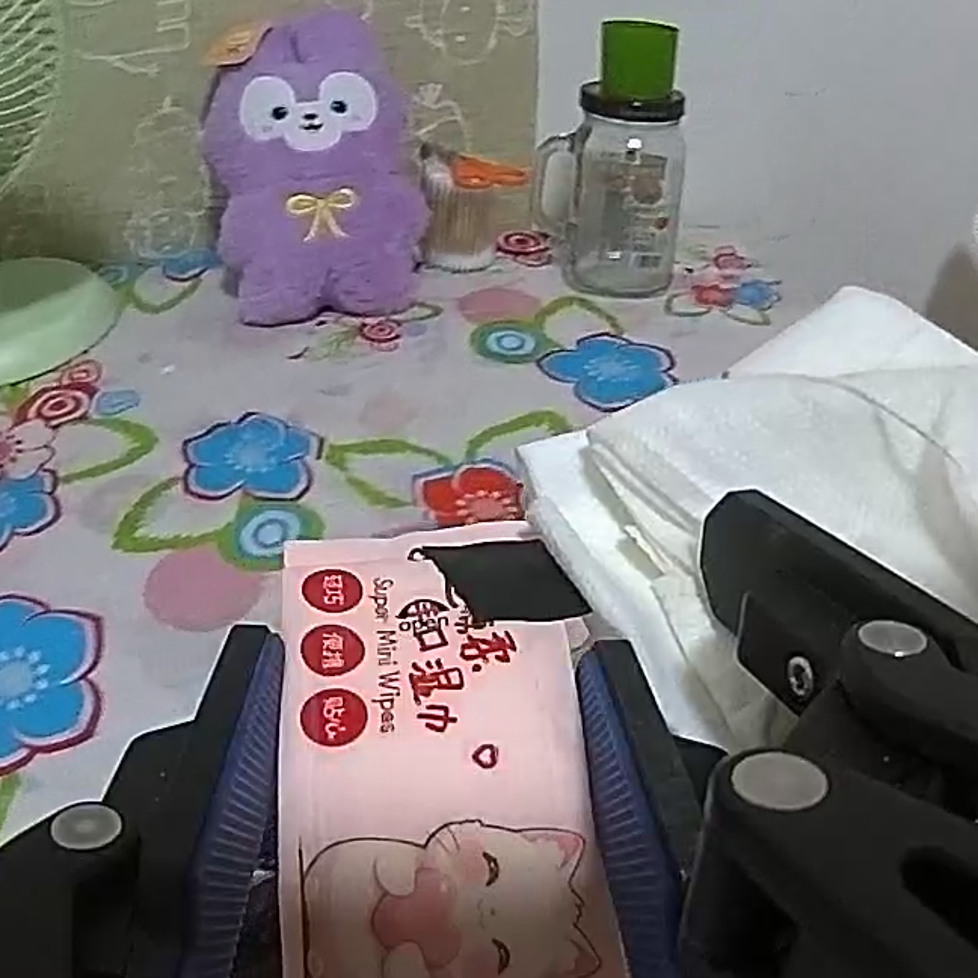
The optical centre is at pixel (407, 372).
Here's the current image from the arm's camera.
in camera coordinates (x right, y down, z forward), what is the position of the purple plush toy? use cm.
-6.3, -12.7, 58.2

